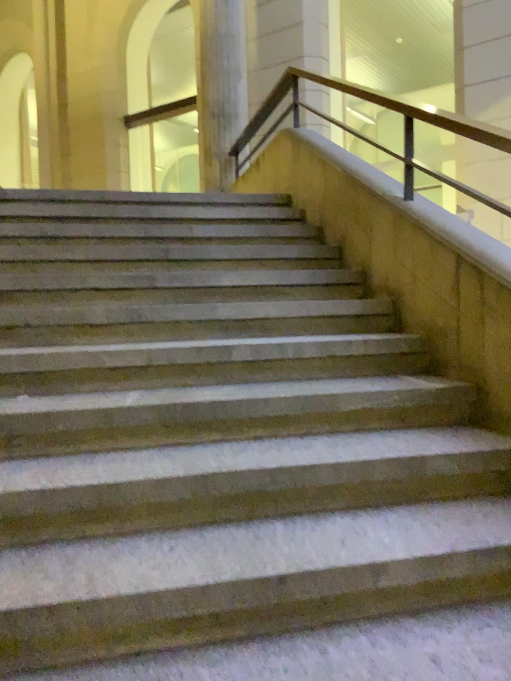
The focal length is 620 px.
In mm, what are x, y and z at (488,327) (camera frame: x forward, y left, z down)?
(2127, -807, -44)

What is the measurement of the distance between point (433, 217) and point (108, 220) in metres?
1.88

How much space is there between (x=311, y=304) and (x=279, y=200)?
1668mm

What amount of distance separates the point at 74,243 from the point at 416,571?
2.40 metres

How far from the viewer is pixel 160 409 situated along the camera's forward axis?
2.01 meters

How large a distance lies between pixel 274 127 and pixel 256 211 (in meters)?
1.09

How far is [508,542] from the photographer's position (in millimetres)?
1529

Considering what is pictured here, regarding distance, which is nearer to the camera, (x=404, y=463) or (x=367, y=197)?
(x=404, y=463)

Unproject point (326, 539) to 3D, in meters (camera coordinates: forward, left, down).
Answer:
(1.56, -0.18, 0.50)

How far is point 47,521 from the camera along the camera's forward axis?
1616mm

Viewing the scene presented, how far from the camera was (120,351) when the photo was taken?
232cm

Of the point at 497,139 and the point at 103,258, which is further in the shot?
the point at 103,258

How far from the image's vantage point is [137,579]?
1349 millimetres

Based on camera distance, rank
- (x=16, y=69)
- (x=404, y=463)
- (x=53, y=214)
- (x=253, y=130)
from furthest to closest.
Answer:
(x=253, y=130) > (x=16, y=69) > (x=53, y=214) > (x=404, y=463)

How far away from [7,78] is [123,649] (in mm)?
3896

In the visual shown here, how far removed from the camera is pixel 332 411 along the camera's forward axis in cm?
214

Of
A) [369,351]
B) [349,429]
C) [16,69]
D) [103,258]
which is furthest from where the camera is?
[16,69]

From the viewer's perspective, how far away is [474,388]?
223 centimetres

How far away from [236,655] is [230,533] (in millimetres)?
332

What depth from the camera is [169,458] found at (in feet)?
5.63

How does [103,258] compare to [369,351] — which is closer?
[369,351]

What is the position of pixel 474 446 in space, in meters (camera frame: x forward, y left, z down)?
(1.92, -0.68, 0.33)

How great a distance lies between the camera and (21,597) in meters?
1.29
